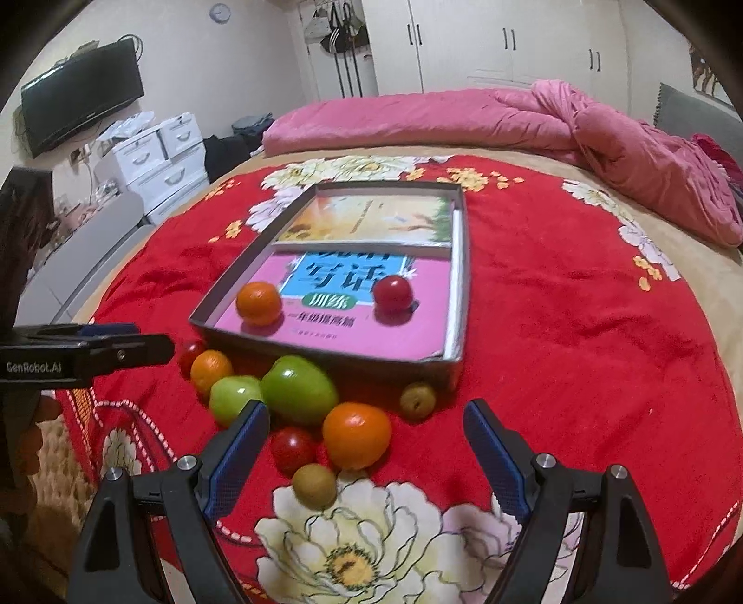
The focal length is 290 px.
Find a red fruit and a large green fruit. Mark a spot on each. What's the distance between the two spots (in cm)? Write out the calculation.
Red fruit: pixel (292, 445), depth: about 16.0 cm
Large green fruit: pixel (297, 390), depth: about 16.5 cm
Offset in the image plane: about 3.4 cm
Depth offset = 16.5 - 16.0 = 0.5 cm
Distance = sqrt(offset in the image plane^2 + depth offset^2) = sqrt(3.4^2 + 0.5^2) = 3.4 cm
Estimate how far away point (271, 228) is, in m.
0.324
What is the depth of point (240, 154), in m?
1.370
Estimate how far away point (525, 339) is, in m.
0.197
